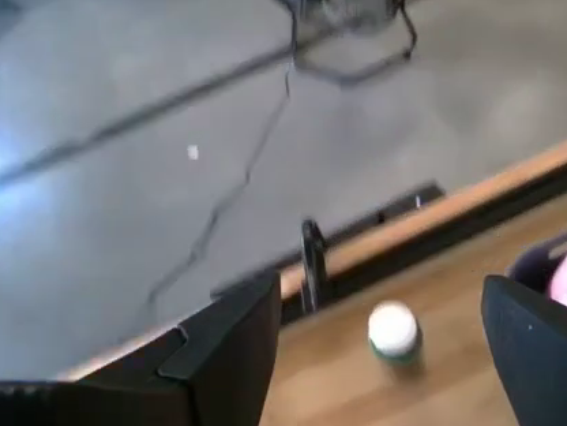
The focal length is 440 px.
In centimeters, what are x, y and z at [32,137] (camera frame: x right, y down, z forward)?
(-102.4, -31.0, 197.0)

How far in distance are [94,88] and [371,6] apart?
1247 millimetres

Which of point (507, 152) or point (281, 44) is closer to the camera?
point (507, 152)

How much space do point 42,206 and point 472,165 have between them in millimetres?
1548

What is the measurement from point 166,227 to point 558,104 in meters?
1.370

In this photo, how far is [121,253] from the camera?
1.564 metres

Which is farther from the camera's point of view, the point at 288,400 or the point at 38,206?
the point at 38,206

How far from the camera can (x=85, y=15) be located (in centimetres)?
230.4

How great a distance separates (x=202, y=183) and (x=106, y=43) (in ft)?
3.281

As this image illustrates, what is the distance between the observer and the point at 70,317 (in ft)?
4.926

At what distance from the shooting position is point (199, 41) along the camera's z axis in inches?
77.81

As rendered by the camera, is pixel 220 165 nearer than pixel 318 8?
No

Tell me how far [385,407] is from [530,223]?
7.54 inches

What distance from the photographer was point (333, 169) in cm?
148.3

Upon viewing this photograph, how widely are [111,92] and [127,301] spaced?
0.959 metres

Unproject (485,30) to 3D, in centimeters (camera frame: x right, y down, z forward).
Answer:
(75.6, -68.3, 157.6)

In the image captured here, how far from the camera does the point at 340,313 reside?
0.362m

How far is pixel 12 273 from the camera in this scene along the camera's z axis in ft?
5.416

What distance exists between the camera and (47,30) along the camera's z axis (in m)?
2.324

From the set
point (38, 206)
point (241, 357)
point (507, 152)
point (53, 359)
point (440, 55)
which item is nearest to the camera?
point (241, 357)

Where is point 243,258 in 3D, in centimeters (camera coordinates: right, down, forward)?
(-12.2, 14.5, 142.8)

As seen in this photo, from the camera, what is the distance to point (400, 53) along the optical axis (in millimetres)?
1635

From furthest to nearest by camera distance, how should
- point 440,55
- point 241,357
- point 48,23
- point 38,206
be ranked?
point 48,23 > point 38,206 > point 440,55 > point 241,357
